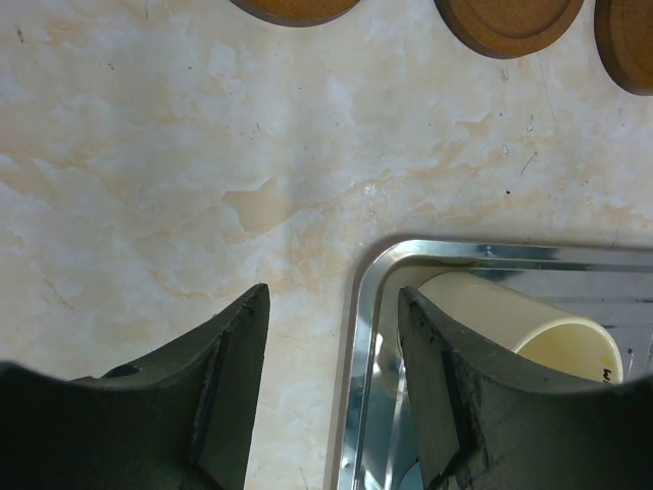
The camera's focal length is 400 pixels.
The distance from the camera to the cream cup seen at (520,322) is 187 millimetres.
Of pixel (563,401) and pixel (414,204), the one in front from the camera's view is pixel (563,401).
The z-distance from the camera to pixel (14,300) is 200 millimetres.
The estimated depth of pixel (530,303) from the camera is 203 millimetres.
In the real scene, pixel (38,326) and the cream cup seen at (520,322) are separated by 243 millimetres, point to point.
Pixel (380,425) and pixel (14,300) sit about 231 millimetres from each other.
Pixel (530,303) lies at a distance from pixel (1,271) of about 267 millimetres.
From pixel (563,401) to pixel (414,204) it is 216 millimetres.
